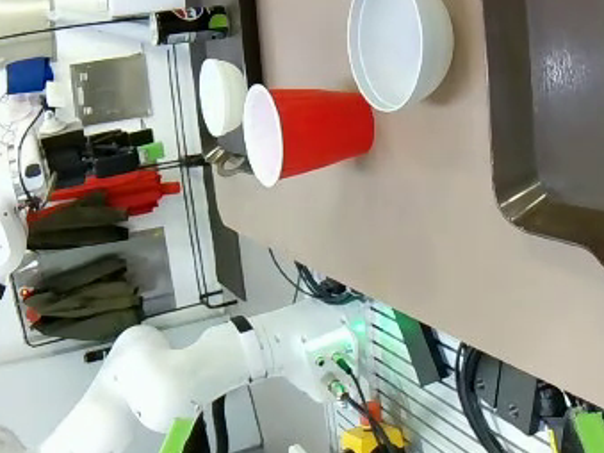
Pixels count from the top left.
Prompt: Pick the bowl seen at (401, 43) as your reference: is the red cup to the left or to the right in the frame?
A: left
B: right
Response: A

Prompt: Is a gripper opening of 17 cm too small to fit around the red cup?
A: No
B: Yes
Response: A

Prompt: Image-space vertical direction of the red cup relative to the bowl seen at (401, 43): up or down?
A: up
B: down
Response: B

